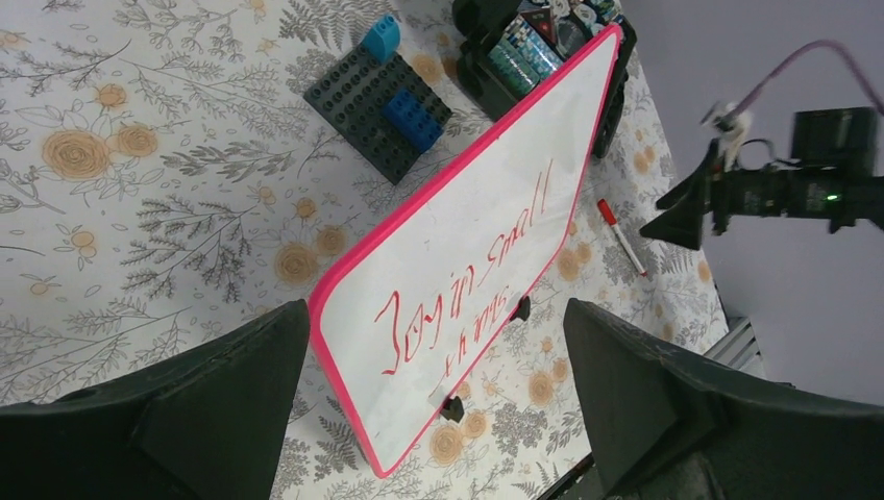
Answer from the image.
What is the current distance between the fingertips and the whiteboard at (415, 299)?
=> 125 millimeters.
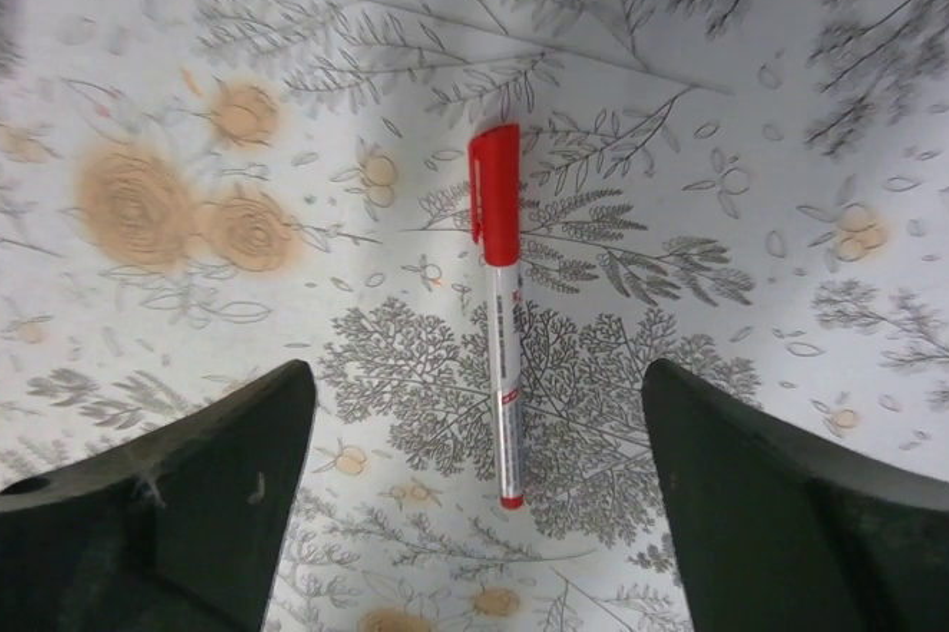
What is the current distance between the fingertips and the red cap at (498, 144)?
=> 68 millimeters.
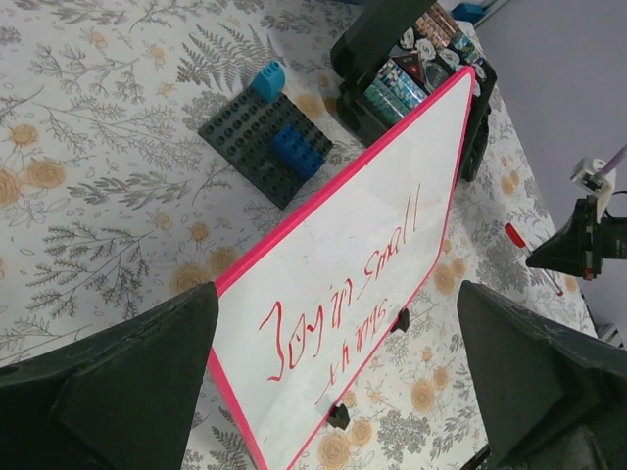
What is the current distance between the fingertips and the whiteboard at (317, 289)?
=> 151 millimeters.
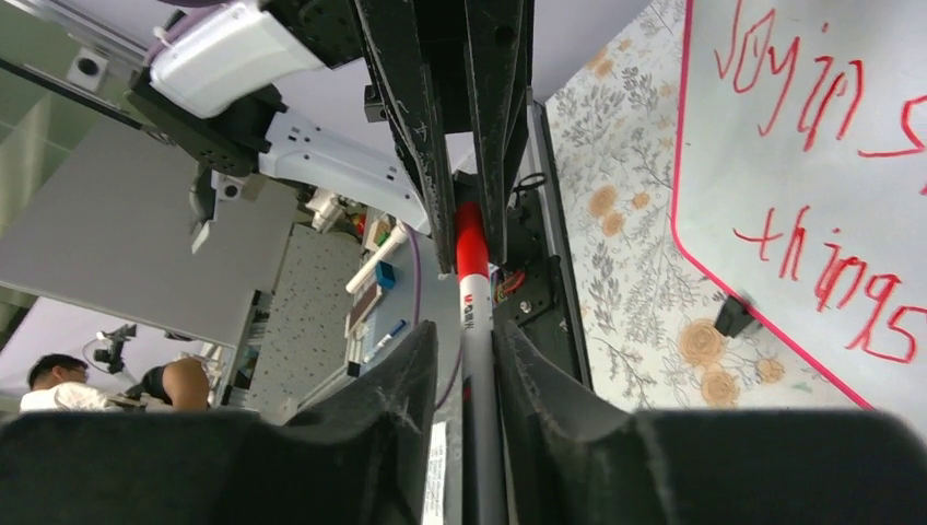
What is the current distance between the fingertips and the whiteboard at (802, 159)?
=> 229 millimeters.
